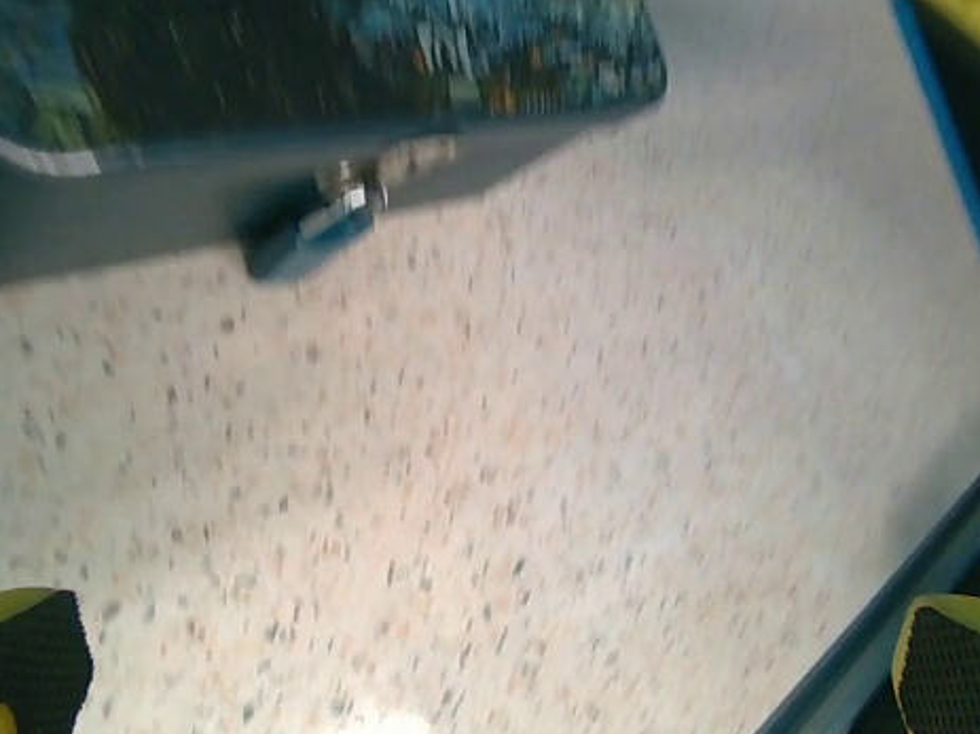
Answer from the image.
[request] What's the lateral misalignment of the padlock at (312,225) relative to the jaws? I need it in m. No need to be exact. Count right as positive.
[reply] -0.04
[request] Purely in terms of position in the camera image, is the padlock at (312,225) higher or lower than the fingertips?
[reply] higher
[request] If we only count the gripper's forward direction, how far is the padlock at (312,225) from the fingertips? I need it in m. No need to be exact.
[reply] 0.11
